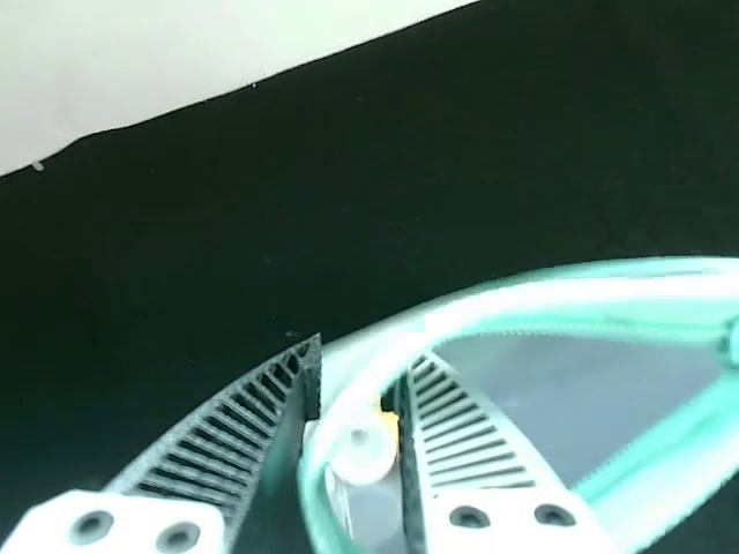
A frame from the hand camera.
Estimate the camera's range to the point at (368, 201).
=> about 34.2 cm
Depth reading at the point at (103, 384)?
=> about 32.7 cm
Please determine how far apart the point at (103, 384) and the point at (244, 233) are.
=> about 12.7 cm
What distance separates the point at (557, 146) from the camera?
=> about 34.5 cm
What depth would a depth sensor at the camera report for the point at (497, 245)?
=> about 33.1 cm
For this image, determine the depth of the point at (244, 233).
=> about 34.4 cm
